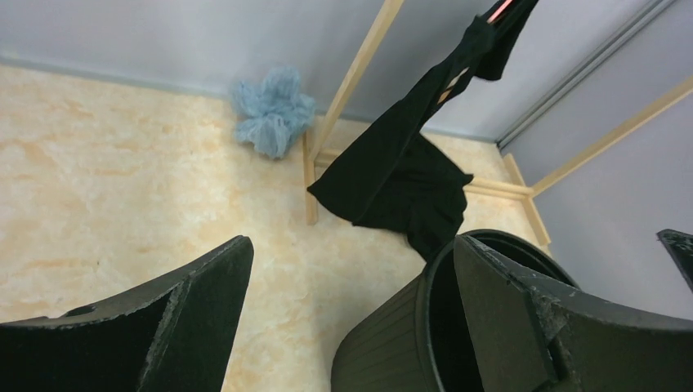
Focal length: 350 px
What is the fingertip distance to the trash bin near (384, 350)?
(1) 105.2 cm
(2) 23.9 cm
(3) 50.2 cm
(2) 23.9 cm
